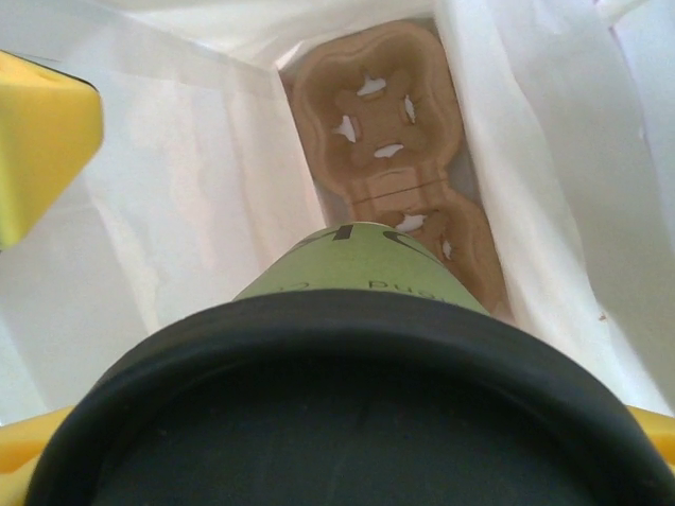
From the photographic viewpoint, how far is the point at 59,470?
2.48 inches

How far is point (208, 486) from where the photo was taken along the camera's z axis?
4.8 cm

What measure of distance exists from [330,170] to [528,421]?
0.270 m

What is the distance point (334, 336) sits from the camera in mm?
49

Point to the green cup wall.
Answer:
[360,269]

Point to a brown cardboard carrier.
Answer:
(385,124)

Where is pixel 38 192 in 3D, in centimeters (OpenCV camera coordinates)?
(-6.4, -1.3, 8.7)

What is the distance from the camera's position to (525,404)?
0.176ft

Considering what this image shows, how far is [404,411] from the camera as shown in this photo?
5.2cm

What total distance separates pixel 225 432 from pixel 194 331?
0.043ft

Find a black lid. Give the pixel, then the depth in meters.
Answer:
(349, 423), 0.050 meters

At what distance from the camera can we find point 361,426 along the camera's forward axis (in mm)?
49

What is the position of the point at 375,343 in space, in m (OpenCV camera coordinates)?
(0.004, 0.011, 0.050)

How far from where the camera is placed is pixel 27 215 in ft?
0.284

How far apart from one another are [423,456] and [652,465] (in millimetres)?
38

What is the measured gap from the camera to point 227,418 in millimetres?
53

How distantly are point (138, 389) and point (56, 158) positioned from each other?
0.064 m
